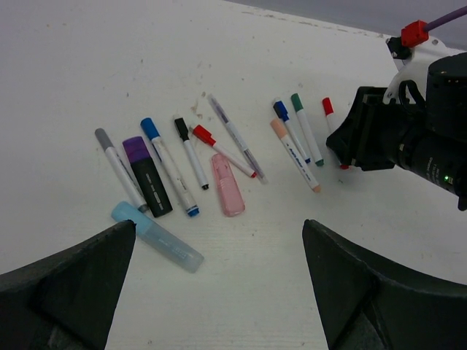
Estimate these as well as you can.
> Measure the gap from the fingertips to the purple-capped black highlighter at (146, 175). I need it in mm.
224 mm
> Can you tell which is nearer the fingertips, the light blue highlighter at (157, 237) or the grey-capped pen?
The light blue highlighter
